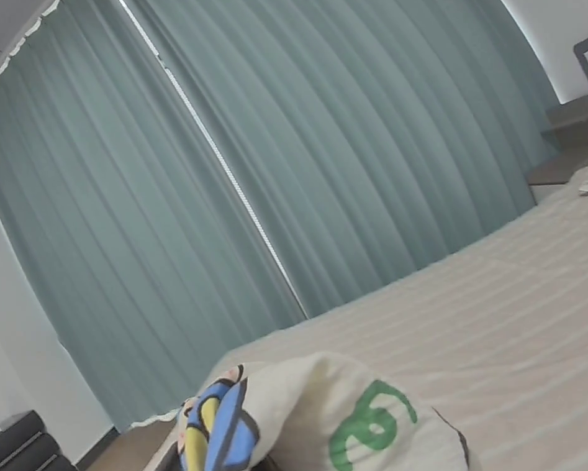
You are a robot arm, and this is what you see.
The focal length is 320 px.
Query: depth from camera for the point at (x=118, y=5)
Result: I'd say 1506 mm.
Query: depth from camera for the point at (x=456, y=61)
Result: I'd say 1427 mm.
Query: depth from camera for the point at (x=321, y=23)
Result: I'd say 1451 mm.
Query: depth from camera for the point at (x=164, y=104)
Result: I'd say 1560 mm.
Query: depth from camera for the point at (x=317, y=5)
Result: I'd say 1439 mm.
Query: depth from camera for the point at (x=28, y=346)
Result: I'd say 1552 mm.
